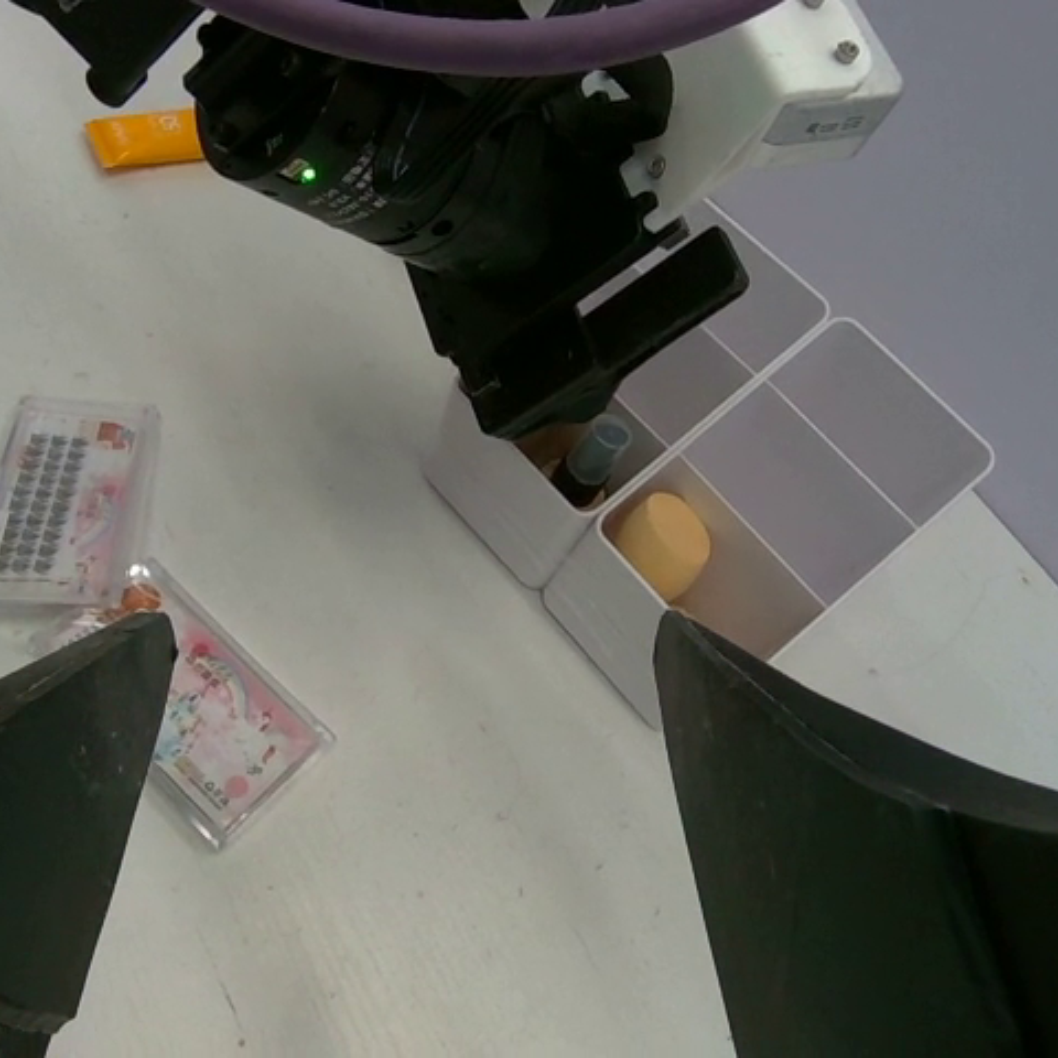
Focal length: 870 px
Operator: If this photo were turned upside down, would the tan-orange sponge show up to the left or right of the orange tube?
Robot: Left
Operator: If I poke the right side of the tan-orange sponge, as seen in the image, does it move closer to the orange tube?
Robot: Yes
